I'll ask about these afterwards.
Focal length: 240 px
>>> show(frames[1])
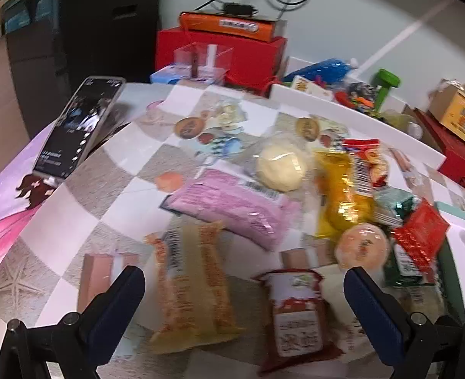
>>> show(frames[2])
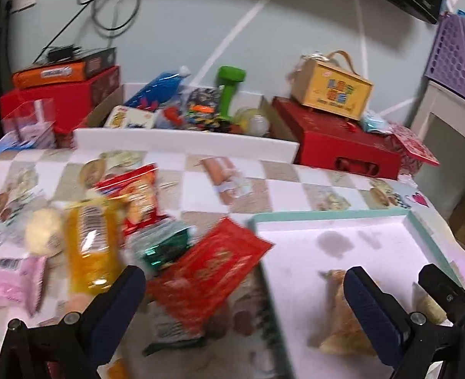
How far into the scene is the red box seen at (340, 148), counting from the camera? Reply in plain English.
From the lens, the red box seen at (340, 148) is about 494 mm away.
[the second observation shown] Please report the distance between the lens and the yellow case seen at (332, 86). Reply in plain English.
The yellow case seen at (332, 86) is at a depth of 556 mm.
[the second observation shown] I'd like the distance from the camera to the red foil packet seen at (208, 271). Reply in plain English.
The camera is separated from the red foil packet seen at (208, 271) by 192 mm.
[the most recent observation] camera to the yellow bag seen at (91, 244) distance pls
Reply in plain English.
The depth of the yellow bag seen at (91, 244) is 175 mm.
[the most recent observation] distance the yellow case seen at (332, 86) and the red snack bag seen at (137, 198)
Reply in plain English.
The distance separating the yellow case seen at (332, 86) and the red snack bag seen at (137, 198) is roughly 571 mm.
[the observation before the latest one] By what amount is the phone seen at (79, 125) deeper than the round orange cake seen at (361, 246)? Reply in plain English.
The additional distance from the camera to the phone seen at (79, 125), beyond the round orange cake seen at (361, 246), is 66 mm.
